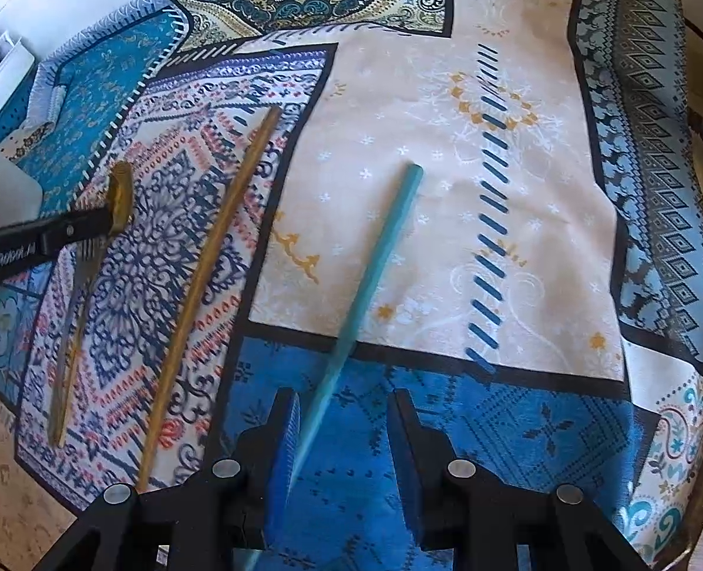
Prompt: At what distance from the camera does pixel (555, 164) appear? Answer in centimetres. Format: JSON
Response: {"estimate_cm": 15.1}

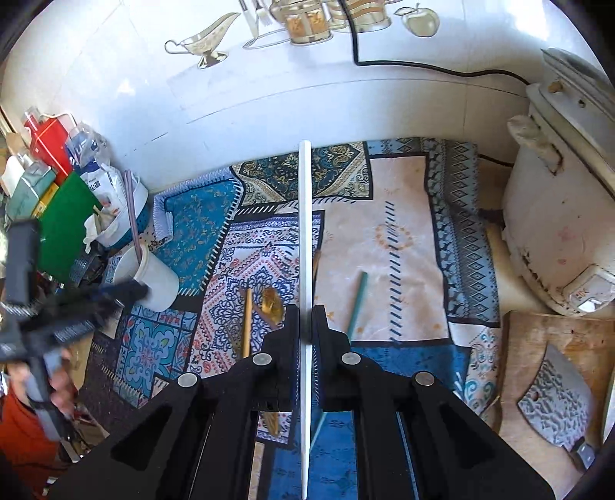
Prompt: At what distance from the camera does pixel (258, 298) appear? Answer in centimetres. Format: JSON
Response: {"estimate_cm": 31.6}

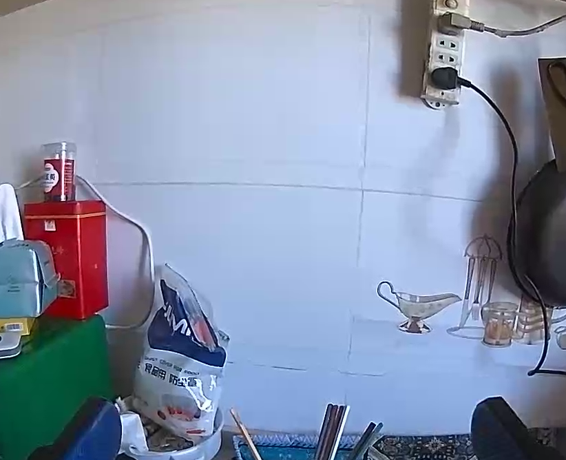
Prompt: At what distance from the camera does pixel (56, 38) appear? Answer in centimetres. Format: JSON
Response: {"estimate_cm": 67.2}

